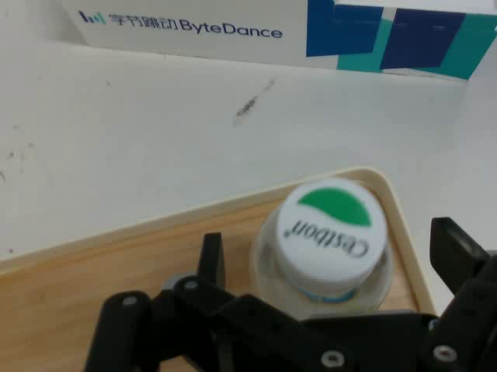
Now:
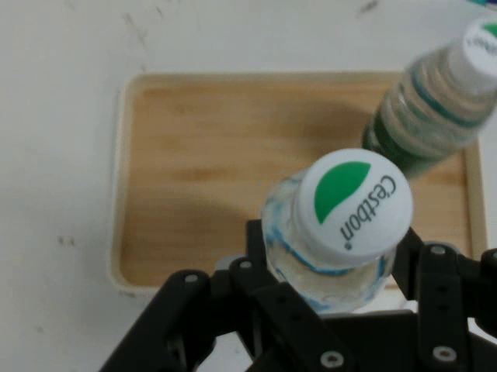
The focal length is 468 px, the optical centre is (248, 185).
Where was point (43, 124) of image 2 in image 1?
out of view
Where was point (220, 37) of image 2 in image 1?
[77, 187]
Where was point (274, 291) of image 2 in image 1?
on the gripper
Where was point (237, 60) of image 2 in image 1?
[101, 210]
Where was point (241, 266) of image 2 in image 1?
on the gripper
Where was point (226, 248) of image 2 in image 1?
out of view
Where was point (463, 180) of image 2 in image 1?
[412, 299]
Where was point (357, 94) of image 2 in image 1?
[253, 218]
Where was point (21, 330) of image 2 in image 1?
out of view
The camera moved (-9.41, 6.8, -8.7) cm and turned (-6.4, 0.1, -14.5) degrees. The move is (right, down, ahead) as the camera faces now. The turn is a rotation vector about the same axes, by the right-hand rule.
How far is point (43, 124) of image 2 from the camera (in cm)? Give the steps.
Match in image 1: out of view, so can't triangulate
Estimated depth ≈ 42.3 cm
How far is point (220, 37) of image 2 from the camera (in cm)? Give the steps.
Match in image 1: (77, 187)
Lens distortion: small
With the camera's turn undone = (77, 187) rotated by (6.4, -0.1, 14.5) degrees = (86, 91)
Parallax in x = 86 − 220 = -134 px
Pixels from centre = 86 − 248 = -162 px
Depth = (focal length × move right − pixels from centre × move ahead) ÷ parallax = (468 × (-9.41) − (-162) × (-8.7)) ÷ (-134) = (-4403.88 − 1409.4) ÷ (-134) = -5813.28 ÷ (-134) = 43.4 cm
